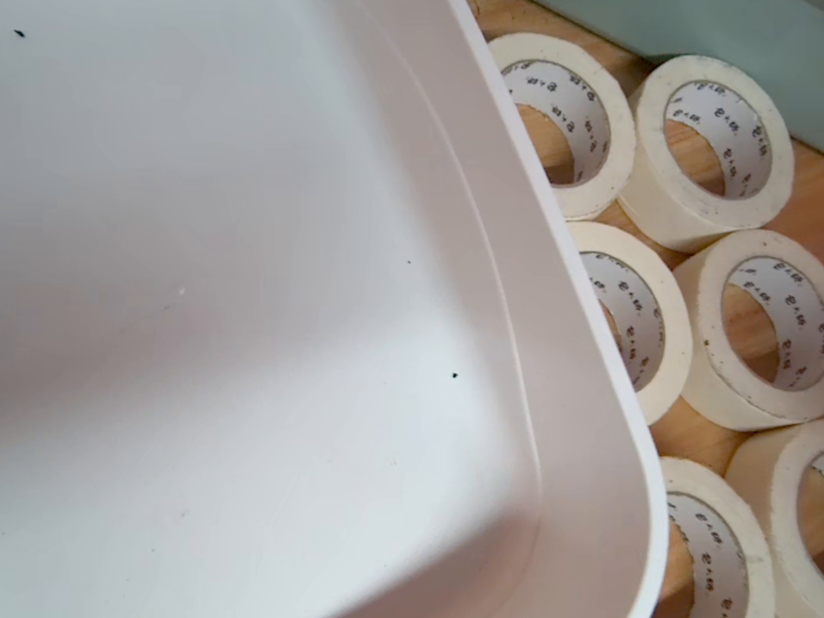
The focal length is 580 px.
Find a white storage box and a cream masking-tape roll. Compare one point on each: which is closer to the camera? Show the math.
White storage box: pixel (125, 371), depth ≈ 29.0 cm
Cream masking-tape roll: pixel (556, 80), depth ≈ 36.0 cm
Depths: 29.0 < 36.0
Closer: white storage box
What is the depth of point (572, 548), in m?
0.283
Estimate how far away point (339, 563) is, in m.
0.292
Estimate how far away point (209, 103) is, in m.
0.328
